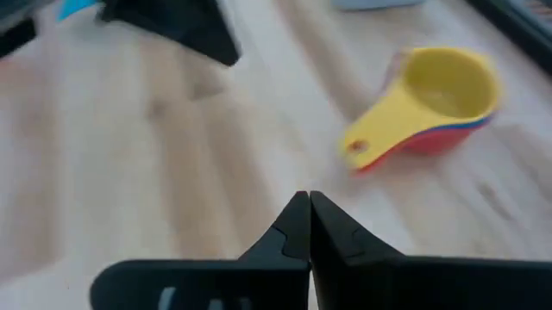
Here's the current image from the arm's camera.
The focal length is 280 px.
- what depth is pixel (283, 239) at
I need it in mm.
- 67 millimeters.
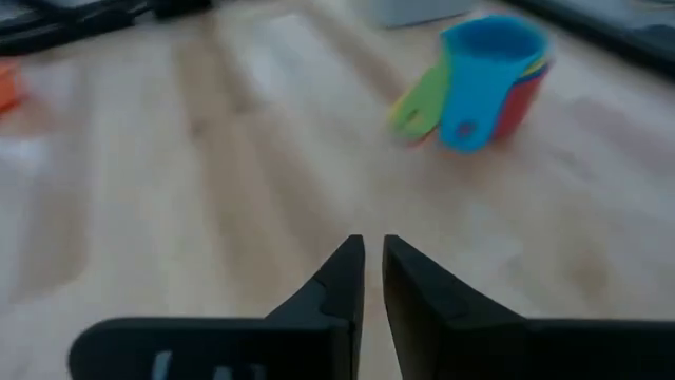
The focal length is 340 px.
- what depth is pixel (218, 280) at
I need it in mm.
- 217 millimeters.
